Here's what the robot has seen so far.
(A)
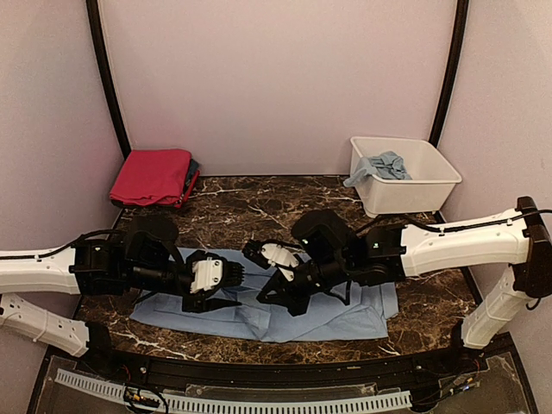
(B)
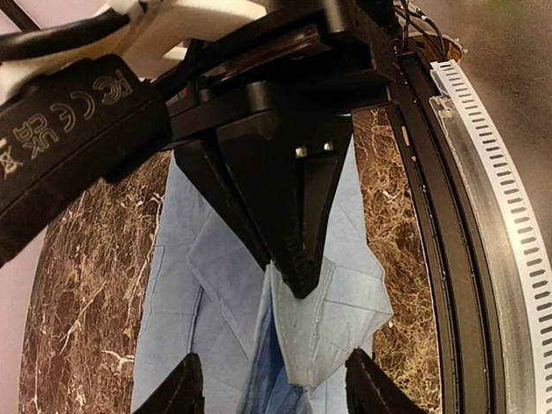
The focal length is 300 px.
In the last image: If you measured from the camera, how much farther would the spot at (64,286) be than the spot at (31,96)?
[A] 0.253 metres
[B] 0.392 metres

B

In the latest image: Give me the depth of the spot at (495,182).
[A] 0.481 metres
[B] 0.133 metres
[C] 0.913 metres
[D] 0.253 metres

D

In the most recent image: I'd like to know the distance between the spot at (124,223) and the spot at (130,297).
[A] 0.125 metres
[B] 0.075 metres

A

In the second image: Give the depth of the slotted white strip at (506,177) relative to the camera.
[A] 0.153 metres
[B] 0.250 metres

B

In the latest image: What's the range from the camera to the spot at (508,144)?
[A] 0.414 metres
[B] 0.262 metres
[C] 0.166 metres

B

